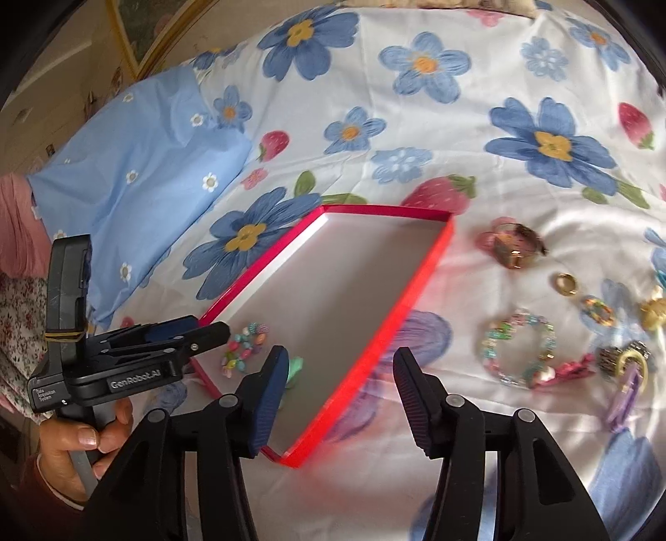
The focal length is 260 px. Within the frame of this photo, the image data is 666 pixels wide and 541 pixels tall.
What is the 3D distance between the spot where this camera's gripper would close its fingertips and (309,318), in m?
0.132

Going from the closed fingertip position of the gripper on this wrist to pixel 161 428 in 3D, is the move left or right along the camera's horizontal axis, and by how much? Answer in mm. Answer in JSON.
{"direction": "left", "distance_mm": 55}

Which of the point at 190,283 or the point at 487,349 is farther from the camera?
the point at 190,283

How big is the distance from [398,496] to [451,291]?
17.4 centimetres

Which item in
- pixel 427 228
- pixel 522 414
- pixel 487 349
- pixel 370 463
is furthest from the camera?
pixel 427 228

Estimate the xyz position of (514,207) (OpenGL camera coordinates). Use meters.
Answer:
(0.220, 0.096, -0.253)

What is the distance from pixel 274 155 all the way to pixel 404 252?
0.509 m

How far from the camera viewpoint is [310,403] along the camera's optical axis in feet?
0.609

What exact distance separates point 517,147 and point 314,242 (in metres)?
0.406

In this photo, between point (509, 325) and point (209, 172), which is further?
point (209, 172)

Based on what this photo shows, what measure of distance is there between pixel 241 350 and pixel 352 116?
51.8cm

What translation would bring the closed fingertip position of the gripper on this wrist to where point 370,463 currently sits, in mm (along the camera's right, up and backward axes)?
(20, -78, -3)

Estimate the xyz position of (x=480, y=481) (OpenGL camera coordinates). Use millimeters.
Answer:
(34, -47, -40)

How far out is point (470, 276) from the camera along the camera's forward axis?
0.726ft

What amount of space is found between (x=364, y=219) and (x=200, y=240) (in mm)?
359

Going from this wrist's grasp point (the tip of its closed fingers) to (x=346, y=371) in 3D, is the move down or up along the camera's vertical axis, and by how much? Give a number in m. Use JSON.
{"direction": "down", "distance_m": 0.034}

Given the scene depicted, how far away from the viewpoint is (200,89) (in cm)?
57.1

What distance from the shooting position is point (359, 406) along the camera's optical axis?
0.555 feet

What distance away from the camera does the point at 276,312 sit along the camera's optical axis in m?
0.283

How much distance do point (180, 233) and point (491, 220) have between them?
0.643m

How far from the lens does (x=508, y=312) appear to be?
0.588ft

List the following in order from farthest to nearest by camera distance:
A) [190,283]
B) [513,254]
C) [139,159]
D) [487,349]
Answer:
[139,159]
[190,283]
[513,254]
[487,349]

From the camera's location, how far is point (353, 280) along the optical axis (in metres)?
0.274

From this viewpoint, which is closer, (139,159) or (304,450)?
(304,450)

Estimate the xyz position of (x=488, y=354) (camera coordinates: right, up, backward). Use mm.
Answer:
(113, -53, -163)

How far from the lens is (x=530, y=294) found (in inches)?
7.10

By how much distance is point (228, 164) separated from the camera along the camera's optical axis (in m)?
0.602
